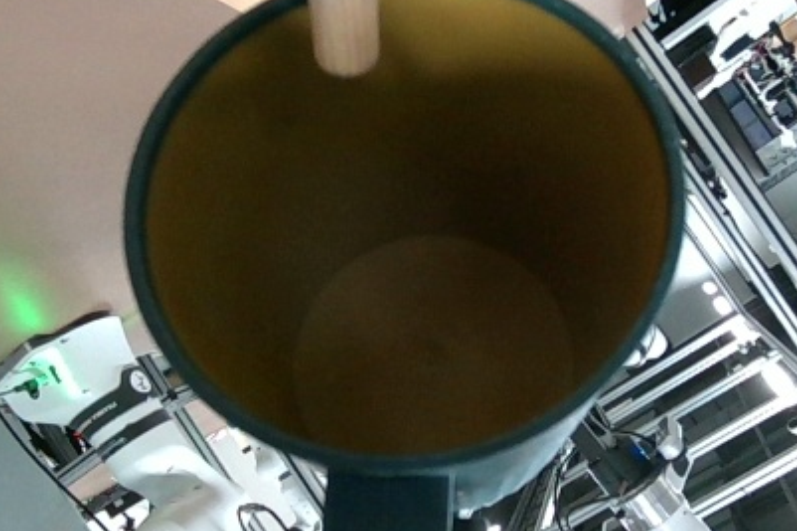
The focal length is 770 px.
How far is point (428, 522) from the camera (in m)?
0.116
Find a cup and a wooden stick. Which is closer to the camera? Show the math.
Cup: at (398, 267), depth: about 20.0 cm
Wooden stick: at (336, 38), depth: about 11.7 cm
Depths: 11.7 < 20.0
Answer: wooden stick
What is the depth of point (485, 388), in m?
0.192
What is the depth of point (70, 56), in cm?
54.8
